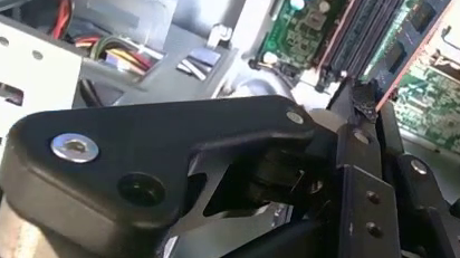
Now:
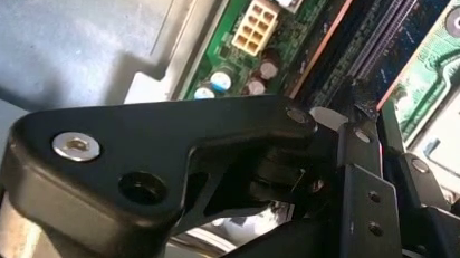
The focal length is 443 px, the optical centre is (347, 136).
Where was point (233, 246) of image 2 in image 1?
hidden
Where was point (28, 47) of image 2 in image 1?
out of view
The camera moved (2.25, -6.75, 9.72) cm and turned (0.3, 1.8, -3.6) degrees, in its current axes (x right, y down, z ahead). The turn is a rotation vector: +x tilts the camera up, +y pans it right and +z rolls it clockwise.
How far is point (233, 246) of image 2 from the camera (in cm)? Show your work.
In image 1: hidden, so can't triangulate
Estimated depth ≈ 22.6 cm
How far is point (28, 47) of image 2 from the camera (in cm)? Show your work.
In image 1: out of view, so can't triangulate
Estimated depth ≈ 18.9 cm
